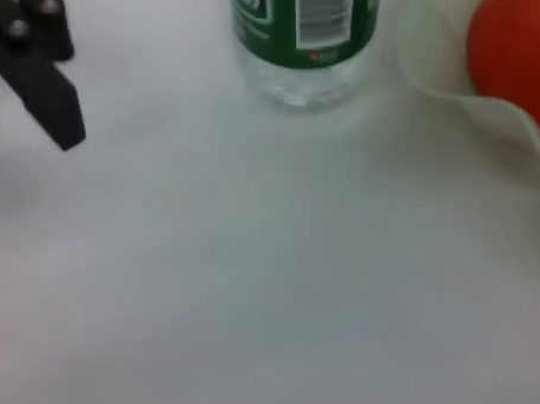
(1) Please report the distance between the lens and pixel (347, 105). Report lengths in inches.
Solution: about 12.1 in
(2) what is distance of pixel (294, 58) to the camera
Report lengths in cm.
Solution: about 27.3 cm
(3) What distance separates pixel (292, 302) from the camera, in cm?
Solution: about 25.9 cm
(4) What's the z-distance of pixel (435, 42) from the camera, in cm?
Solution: about 30.6 cm
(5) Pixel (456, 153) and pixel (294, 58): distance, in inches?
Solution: about 3.1 in
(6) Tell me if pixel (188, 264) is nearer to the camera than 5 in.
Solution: no
